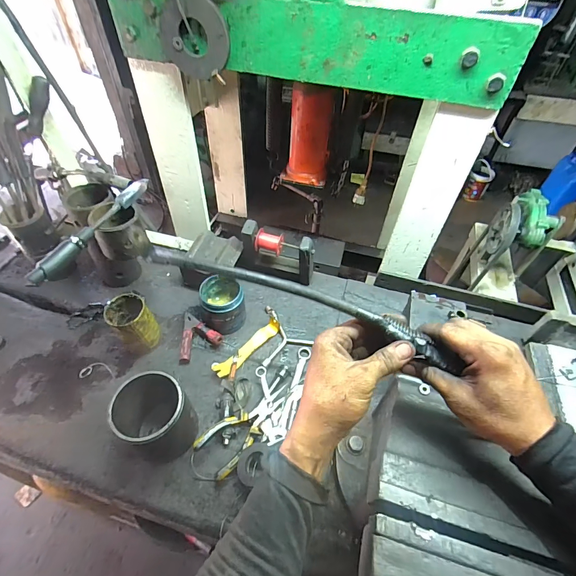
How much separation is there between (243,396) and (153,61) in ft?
2.387

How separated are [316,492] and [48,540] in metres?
1.417

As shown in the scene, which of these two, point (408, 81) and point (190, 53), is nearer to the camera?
point (408, 81)

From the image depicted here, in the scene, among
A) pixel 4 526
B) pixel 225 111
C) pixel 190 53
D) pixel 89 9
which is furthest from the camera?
pixel 89 9

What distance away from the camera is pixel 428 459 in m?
0.337

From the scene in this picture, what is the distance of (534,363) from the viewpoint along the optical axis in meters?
0.697

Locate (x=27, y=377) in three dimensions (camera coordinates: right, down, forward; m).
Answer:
(-0.522, 0.178, 0.664)

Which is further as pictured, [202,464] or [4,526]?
[4,526]

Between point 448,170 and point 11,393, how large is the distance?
990 mm

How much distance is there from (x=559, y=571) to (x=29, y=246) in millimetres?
972

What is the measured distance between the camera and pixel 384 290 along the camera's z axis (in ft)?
2.735

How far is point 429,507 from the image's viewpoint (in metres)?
0.302

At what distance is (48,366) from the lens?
2.231 feet

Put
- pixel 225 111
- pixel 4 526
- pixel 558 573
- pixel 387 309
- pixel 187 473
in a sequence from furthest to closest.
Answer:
pixel 4 526 > pixel 225 111 > pixel 387 309 > pixel 187 473 > pixel 558 573

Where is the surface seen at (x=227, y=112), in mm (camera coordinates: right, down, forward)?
(-195, -564, 1069)

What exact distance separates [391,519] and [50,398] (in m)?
0.651

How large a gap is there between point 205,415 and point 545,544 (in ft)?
1.682

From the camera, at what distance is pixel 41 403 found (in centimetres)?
63.6

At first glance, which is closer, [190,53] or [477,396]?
[477,396]

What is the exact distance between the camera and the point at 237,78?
982 millimetres

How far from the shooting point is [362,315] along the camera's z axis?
1.104 feet

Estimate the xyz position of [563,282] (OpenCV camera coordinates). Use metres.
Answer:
(0.931, -0.020, 1.121)

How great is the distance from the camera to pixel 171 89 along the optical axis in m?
0.745
